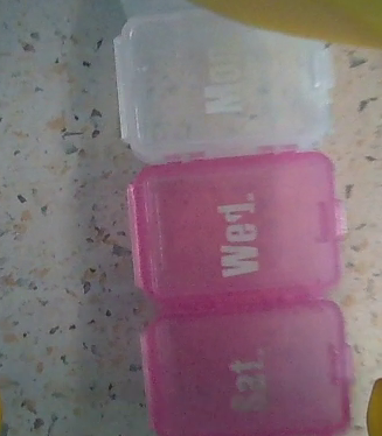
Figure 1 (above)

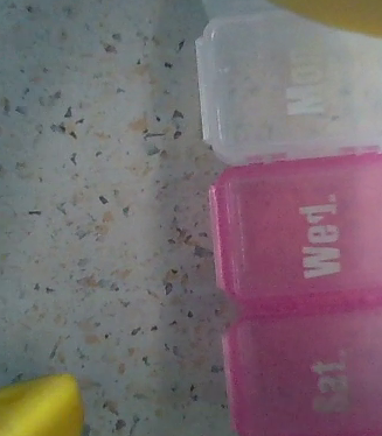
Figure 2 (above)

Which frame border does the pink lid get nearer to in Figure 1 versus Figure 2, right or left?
left
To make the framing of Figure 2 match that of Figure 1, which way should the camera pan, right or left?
right
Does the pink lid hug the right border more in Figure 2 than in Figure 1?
yes
